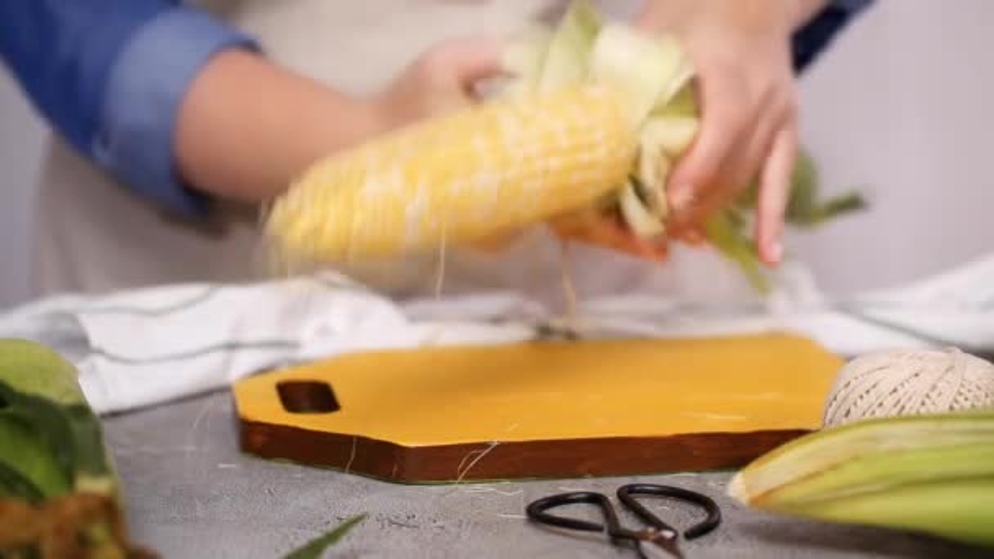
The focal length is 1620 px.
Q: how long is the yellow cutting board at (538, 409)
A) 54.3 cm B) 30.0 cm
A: B
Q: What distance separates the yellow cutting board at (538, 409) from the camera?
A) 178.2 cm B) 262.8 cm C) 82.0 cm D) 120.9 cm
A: C
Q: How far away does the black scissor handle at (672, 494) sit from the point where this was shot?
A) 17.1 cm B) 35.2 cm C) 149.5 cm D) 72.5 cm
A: D
